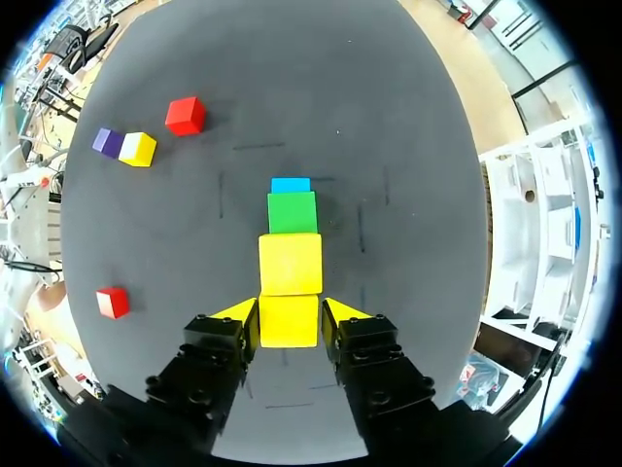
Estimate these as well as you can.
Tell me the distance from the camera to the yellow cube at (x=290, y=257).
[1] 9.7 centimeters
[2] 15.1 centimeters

[1]

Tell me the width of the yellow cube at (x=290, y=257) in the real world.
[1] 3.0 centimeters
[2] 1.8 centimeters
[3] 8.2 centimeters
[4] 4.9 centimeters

[1]

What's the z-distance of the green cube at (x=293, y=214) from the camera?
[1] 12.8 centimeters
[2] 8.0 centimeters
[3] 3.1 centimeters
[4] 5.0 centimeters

[1]

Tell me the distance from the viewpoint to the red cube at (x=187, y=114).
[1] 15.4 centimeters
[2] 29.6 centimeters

[1]

